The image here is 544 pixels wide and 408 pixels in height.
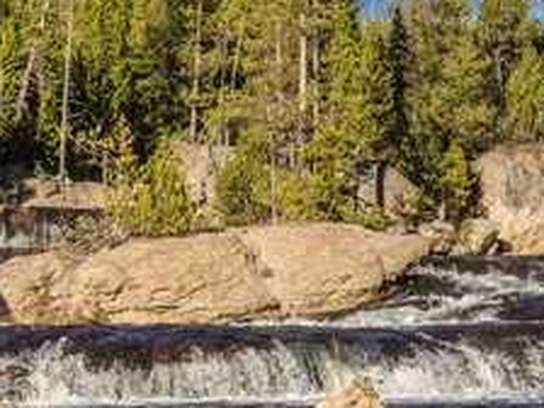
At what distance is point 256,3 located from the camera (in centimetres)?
5407

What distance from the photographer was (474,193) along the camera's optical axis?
55.9m

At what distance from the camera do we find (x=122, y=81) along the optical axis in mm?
74618

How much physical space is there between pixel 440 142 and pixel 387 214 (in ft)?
22.4

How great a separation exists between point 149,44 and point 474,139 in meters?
27.0

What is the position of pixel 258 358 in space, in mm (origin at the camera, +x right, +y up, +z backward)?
(-285, -3302, -24929)

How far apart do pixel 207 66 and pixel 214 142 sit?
9.05 m

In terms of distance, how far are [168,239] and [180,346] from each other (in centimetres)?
952

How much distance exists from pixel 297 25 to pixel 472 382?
2537cm

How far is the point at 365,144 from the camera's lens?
153ft

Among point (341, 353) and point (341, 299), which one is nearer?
point (341, 353)

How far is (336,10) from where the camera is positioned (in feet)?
158

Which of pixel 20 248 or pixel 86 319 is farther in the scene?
pixel 20 248

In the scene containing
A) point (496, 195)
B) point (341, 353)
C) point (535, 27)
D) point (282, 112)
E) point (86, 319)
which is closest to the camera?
point (341, 353)

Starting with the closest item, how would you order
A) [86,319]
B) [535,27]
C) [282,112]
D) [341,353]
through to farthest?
[341,353] < [86,319] < [282,112] < [535,27]

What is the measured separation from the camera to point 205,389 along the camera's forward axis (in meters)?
24.3

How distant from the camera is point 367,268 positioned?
34782mm

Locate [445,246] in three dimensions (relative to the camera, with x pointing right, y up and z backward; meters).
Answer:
(7.30, -1.78, -48.86)

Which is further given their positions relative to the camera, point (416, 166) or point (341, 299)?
point (416, 166)

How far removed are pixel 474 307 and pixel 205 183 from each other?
25300 millimetres

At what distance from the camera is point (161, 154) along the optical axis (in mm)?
47883

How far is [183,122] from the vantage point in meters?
78.2

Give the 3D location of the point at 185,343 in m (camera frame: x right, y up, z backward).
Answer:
(-1.87, -3.03, -25.26)
